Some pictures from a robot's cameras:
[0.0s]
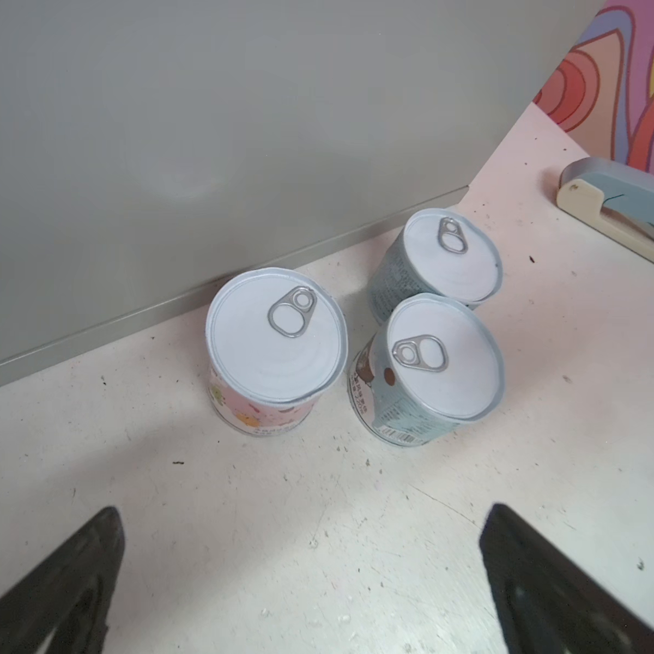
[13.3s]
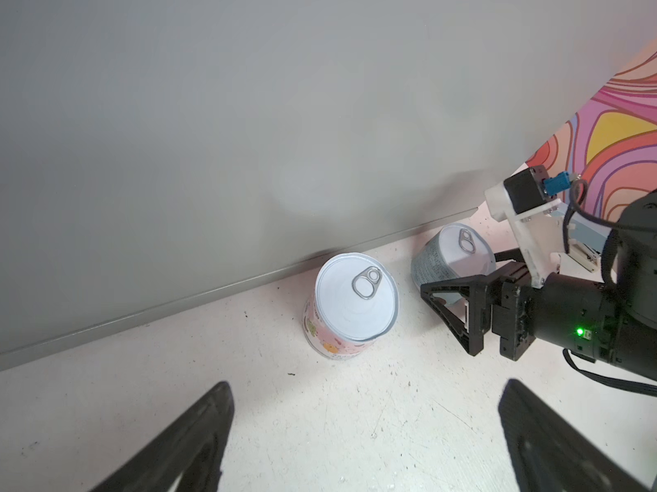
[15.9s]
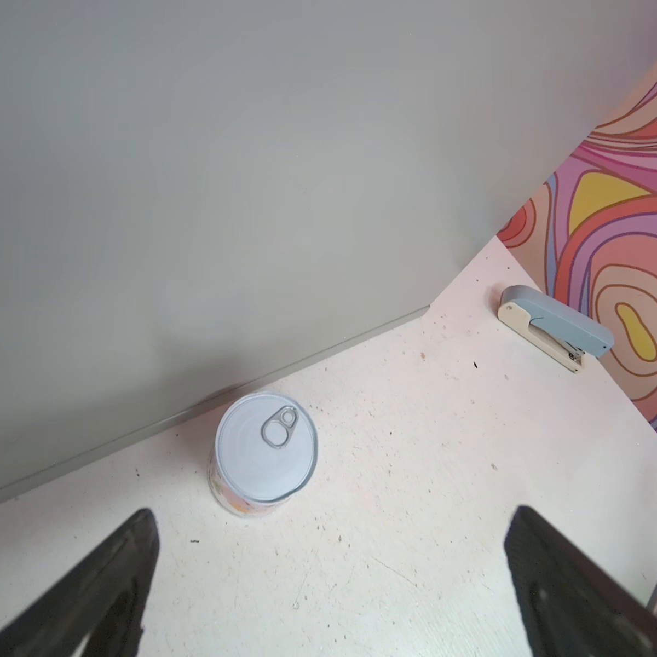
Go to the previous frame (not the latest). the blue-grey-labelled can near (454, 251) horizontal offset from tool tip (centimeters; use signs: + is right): 10.1
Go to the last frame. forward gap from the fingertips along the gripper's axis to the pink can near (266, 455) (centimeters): 13.2
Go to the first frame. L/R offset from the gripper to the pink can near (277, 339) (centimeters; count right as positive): -1.1
